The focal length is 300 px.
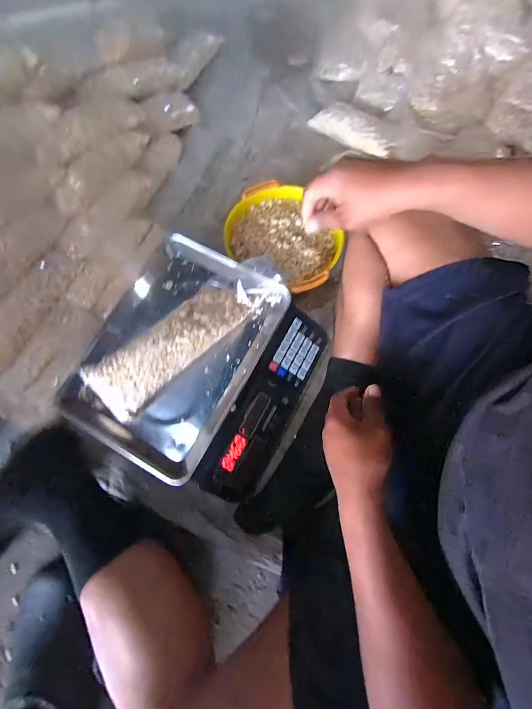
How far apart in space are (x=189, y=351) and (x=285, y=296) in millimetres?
178

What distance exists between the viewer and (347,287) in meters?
0.506

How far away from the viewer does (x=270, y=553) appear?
459 mm

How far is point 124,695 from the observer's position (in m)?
0.329

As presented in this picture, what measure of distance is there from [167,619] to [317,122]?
0.987 meters

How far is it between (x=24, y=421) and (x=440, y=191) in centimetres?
68.9

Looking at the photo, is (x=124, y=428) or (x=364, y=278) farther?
(x=364, y=278)

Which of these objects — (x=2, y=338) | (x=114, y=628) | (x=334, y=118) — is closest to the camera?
(x=114, y=628)

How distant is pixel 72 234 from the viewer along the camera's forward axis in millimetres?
549

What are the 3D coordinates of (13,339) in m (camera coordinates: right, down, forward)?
(-0.435, -0.025, 0.500)

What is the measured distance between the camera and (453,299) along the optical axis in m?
0.431

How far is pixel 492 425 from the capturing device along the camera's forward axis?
0.991ft

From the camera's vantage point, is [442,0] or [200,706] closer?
[200,706]

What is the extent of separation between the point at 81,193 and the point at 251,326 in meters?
0.412

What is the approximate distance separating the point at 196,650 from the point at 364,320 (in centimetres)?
53.4

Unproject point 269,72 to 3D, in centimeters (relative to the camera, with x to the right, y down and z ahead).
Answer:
(0.8, -69.3, 75.5)

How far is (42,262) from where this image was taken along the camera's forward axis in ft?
1.740

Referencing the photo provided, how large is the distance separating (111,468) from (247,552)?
10.54 inches

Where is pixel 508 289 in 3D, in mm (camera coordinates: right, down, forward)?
(317, -84, 406)

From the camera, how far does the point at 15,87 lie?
46.7 cm

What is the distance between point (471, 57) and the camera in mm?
632

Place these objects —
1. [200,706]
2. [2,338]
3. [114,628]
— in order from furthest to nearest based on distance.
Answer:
1. [2,338]
2. [114,628]
3. [200,706]
